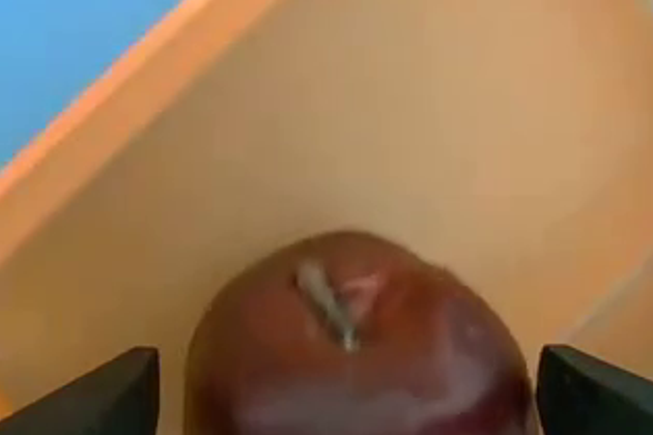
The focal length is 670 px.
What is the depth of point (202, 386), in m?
0.110
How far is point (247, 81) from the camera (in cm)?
14.9
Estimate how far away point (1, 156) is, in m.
0.150
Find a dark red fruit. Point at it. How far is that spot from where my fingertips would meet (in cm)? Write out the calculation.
Where the fingertips would meet: at (342, 370), depth ≈ 10.9 cm
Dark red fruit: at (363, 429), depth ≈ 9.7 cm
Forward = object depth - fingertip depth = 9.7 - 10.9 = -1.2 cm
Right of the fingertips ≈ 0.2 cm
Down from the fingertips ≈ 0.7 cm
Straight-line distance = sqrt(forward^2 + right^2 + down^2) = sqrt((-1.2)^2 + 0.2^2 + 0.7^2) = 1.4 cm
